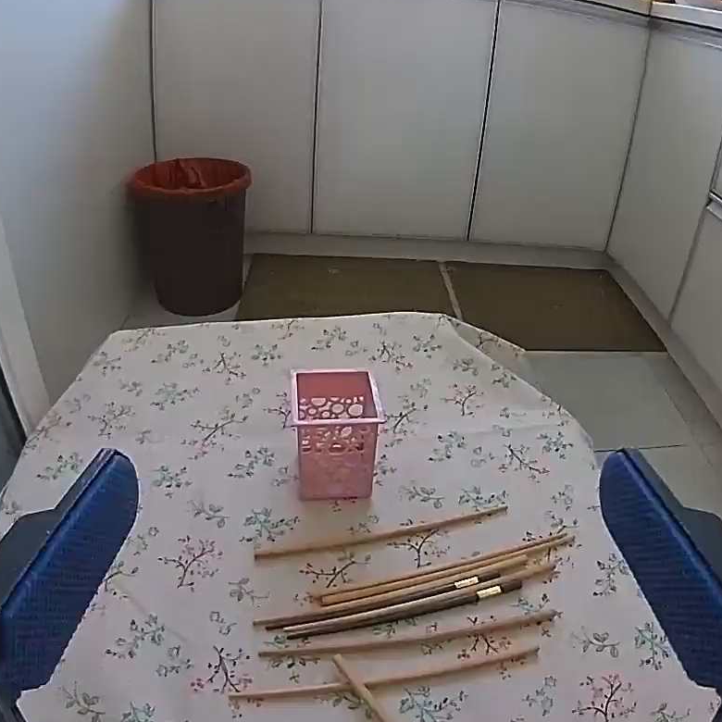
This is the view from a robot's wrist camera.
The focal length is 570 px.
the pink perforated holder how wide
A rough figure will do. 7 centimetres
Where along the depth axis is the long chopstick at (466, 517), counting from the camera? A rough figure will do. 50 centimetres
